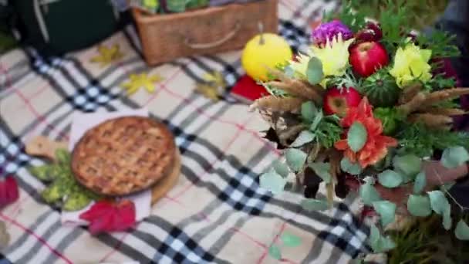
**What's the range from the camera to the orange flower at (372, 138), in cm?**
166.5 cm

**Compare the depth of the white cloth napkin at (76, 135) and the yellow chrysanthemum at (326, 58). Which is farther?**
the white cloth napkin

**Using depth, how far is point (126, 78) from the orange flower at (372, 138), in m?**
1.175 m

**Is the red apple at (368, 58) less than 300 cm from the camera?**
yes

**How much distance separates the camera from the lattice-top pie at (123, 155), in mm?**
2369 mm

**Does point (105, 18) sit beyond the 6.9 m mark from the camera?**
no

